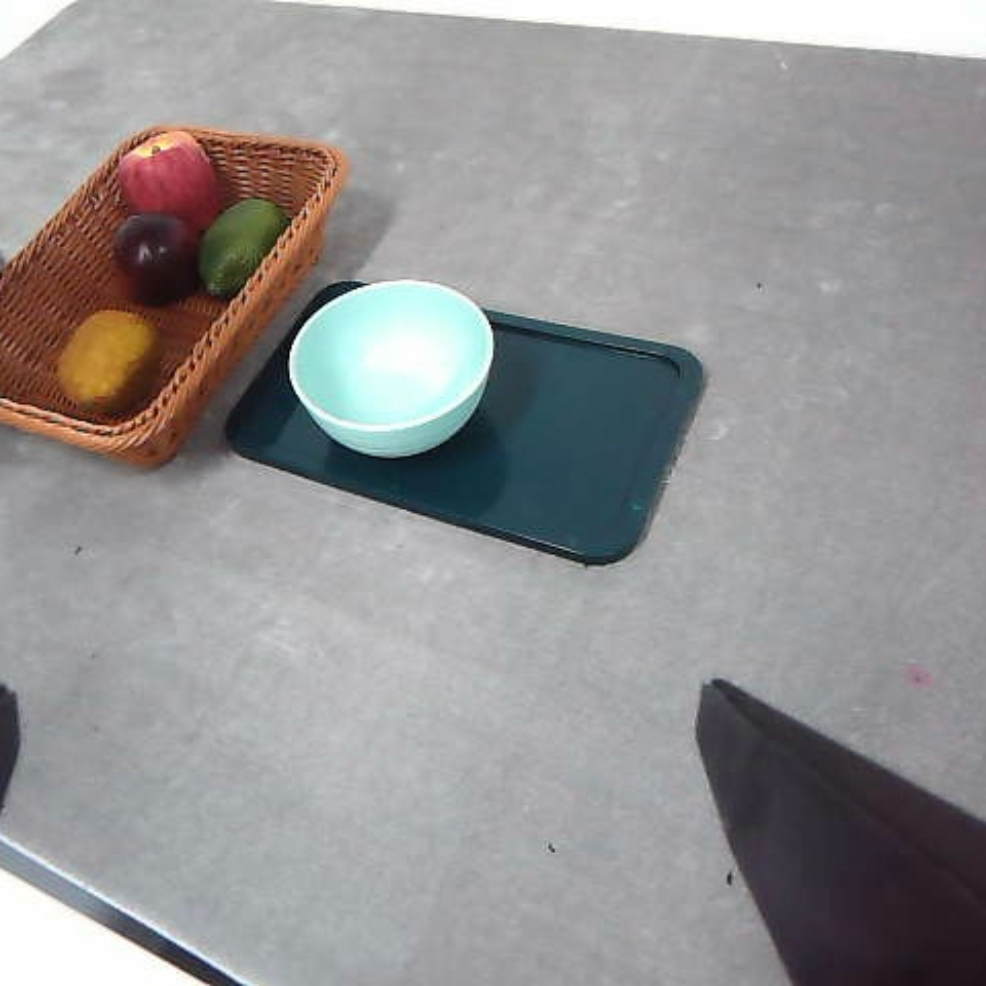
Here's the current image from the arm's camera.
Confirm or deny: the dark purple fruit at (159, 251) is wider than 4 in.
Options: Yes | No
No
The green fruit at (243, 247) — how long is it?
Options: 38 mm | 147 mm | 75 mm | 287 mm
75 mm
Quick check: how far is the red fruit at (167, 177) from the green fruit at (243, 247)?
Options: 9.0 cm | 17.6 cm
9.0 cm
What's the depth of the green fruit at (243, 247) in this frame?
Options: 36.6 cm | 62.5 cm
62.5 cm
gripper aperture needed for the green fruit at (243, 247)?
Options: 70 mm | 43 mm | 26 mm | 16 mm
43 mm
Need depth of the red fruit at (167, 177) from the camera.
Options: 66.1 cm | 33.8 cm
66.1 cm
